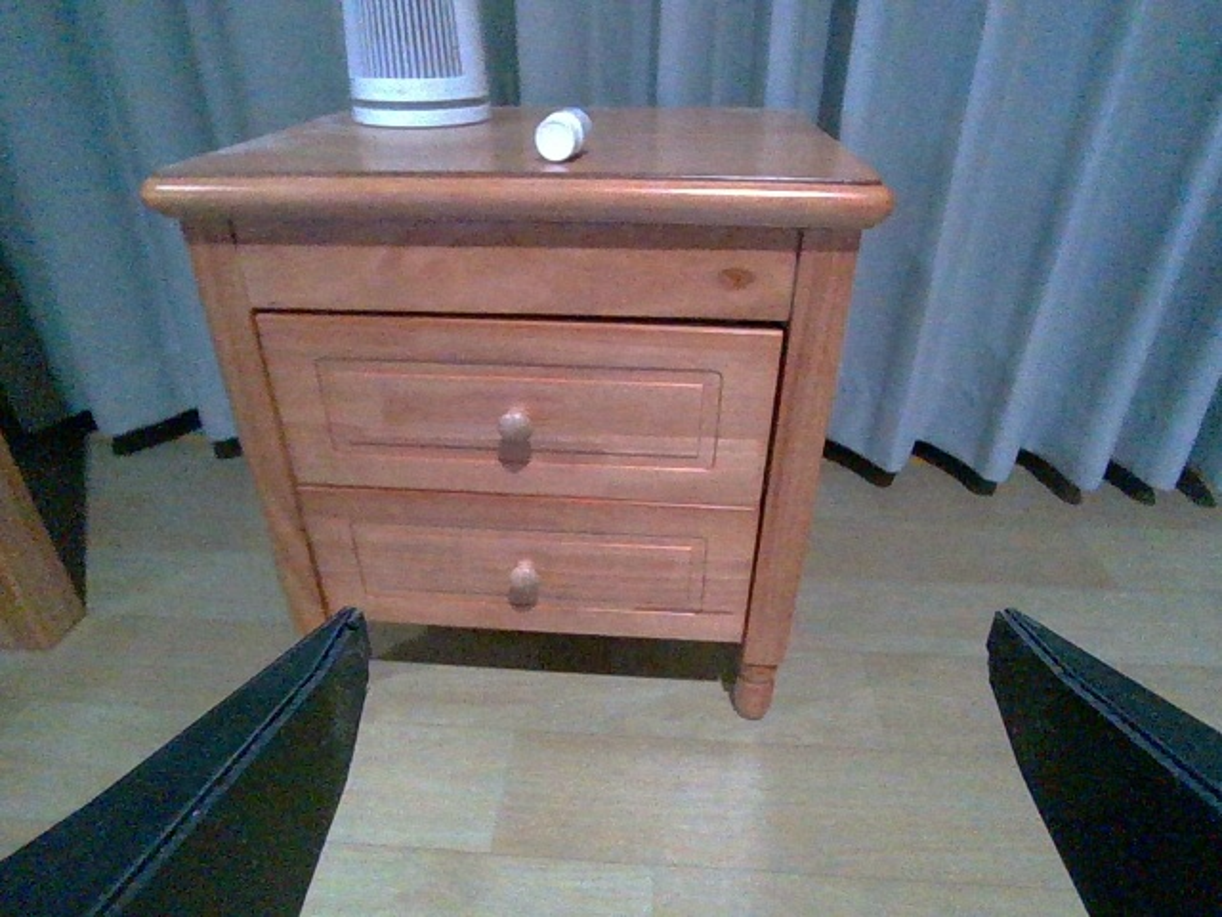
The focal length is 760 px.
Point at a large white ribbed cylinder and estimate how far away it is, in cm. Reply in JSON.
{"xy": [417, 75], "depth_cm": 67.5}
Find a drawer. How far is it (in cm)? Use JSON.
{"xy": [562, 409], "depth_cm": 55.0}
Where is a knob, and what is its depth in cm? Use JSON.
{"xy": [524, 581], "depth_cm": 63.4}
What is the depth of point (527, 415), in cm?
55.5
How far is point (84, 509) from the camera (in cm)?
102.6
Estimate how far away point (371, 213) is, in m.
0.48
